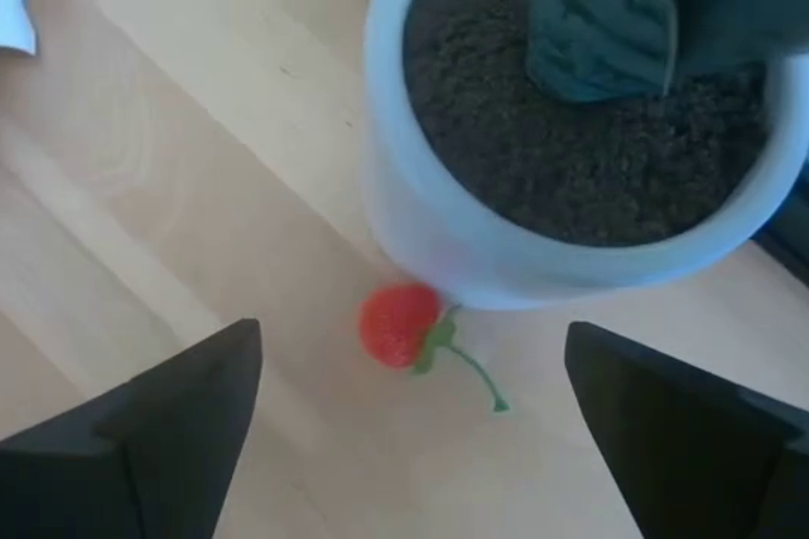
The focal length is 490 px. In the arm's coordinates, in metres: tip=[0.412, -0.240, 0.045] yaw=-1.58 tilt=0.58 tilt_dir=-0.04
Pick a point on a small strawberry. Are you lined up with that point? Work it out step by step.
Small strawberry: pixel (403, 330)
Where the gripper would land: (407, 363)
Offset right in the image: about -0.001 m
Offset up in the image: about 0.010 m
Image right, in the arm's axes = (cos(yaw), sin(yaw)) = (cos(-1.58), sin(-1.58)) = (-0.009, -1.000)
Image up, in the arm's axes = (-sin(yaw), cos(yaw)) = (1.000, -0.009)
Move = offset right * image right + offset up * image up = -0.001 * (-0.009, -1.000) + 0.010 * (1.000, -0.009) = (0.010, 0.001) m
New position = tip + move = (0.412, -0.240) + (0.010, 0.001) = (0.422, -0.239) m
Distance to move = sqrt(0.010^2 + 0.001^2) = 0.010 m
Lined up (within 0.02 m)? 0.010 < 0.02, so yes
